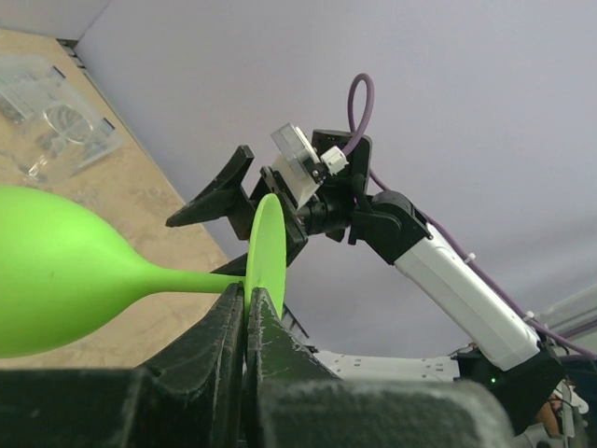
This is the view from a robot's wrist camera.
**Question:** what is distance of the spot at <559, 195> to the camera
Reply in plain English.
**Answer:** I'd say 72.6 cm.

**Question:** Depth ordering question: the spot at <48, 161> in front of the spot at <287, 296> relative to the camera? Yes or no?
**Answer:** Yes

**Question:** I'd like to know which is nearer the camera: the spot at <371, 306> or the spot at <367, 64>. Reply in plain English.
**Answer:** The spot at <367, 64> is closest.

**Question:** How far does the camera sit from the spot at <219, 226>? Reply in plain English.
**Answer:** Maybe 85.6 cm.

